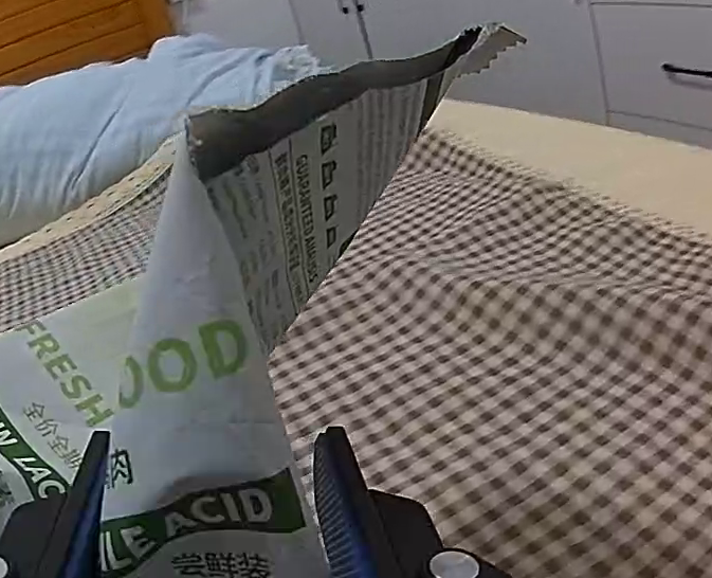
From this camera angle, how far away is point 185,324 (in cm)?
8.1

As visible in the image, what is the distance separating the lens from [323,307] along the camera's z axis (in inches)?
17.24

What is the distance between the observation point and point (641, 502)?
243mm

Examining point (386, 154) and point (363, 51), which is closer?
point (386, 154)

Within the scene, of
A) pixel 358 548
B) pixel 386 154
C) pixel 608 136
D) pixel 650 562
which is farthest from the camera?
pixel 608 136

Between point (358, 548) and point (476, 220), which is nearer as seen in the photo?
point (358, 548)

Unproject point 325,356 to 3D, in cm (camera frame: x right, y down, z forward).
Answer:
(-1.8, 4.0, 39.2)

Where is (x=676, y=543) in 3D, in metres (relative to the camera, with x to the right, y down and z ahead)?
(0.129, 0.096, 0.219)

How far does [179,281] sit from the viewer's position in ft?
0.265

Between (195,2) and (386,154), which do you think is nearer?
(386,154)

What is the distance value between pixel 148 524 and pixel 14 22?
1.973 metres

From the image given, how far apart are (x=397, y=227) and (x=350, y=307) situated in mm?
116

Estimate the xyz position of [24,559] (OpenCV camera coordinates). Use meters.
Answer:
(-0.044, 0.038, 0.075)

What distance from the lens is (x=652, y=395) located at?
29.6 cm

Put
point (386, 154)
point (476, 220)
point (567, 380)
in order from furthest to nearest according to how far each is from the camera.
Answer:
point (476, 220) → point (567, 380) → point (386, 154)

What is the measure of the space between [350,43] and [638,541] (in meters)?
1.852

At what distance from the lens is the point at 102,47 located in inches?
69.11

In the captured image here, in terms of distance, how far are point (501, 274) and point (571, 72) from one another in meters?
0.934

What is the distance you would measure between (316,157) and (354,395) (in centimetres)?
27.0

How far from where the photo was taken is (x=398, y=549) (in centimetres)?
8.7

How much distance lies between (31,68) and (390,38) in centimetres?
104.6

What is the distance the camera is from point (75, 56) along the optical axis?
1722 millimetres

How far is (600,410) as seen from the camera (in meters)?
0.299
